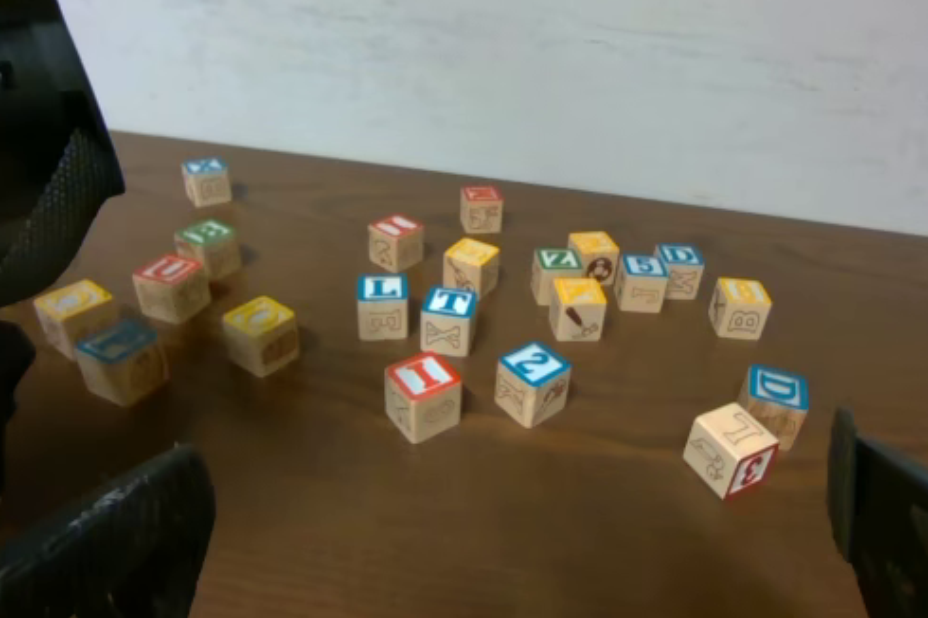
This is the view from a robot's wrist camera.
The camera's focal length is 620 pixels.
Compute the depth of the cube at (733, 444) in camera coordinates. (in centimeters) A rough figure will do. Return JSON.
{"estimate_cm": 30}

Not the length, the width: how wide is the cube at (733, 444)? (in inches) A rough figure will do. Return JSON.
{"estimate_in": 2}

